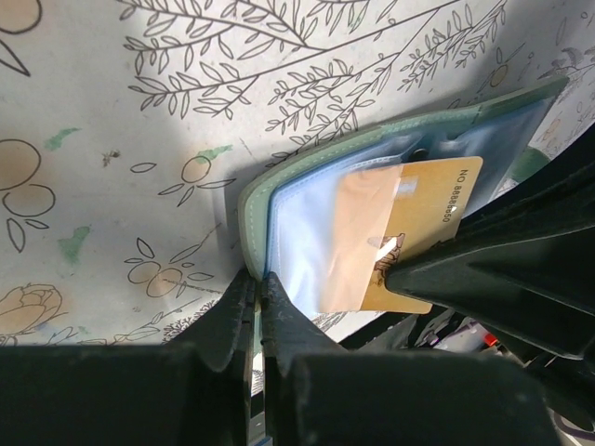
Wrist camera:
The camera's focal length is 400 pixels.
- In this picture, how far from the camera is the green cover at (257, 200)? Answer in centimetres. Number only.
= 12.1
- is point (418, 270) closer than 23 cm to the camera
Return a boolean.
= true
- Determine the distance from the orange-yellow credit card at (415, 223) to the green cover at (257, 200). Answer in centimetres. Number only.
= 7.3
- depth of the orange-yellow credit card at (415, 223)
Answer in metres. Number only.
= 0.164
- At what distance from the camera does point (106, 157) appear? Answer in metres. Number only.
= 0.085
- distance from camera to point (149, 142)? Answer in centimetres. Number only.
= 9.0
